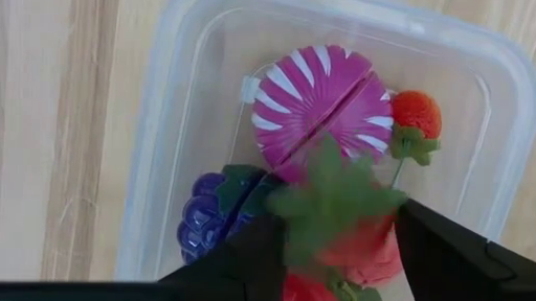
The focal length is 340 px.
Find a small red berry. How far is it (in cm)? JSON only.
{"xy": [418, 116], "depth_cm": 13.7}
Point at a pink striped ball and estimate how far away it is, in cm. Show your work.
Pixel: (318, 100)
Endpoints: (253, 126), (389, 91)
Apparent span = √((389 - 253)² + (126 - 91)²) = 140 px
True span ≈ 5.1 cm
Depth = focal length · true span / apparent span = 340 · 5.1 / 140 = 12.4 cm
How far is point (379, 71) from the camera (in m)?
0.154
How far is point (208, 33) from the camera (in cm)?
15.1
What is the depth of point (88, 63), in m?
0.153
